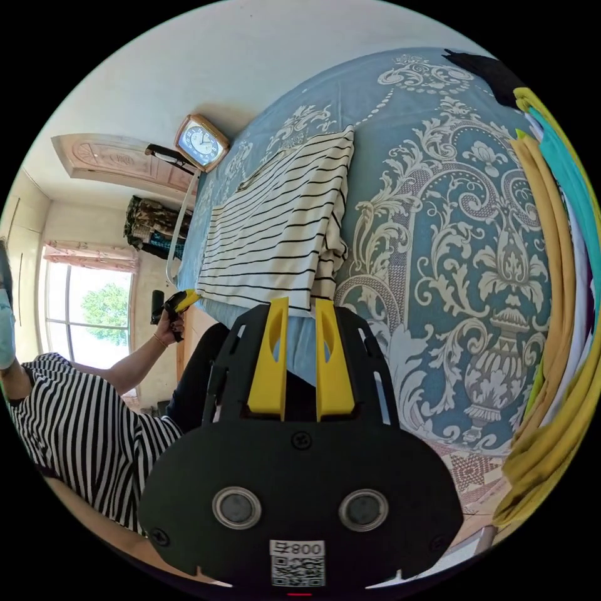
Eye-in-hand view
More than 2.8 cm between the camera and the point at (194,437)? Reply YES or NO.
YES
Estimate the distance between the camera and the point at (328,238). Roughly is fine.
24 cm
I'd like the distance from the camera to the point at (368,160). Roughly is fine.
23 cm
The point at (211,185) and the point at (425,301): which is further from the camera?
The point at (211,185)
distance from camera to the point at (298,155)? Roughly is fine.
31 cm
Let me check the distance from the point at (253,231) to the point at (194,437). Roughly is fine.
46 cm
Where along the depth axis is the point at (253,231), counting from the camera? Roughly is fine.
42 cm
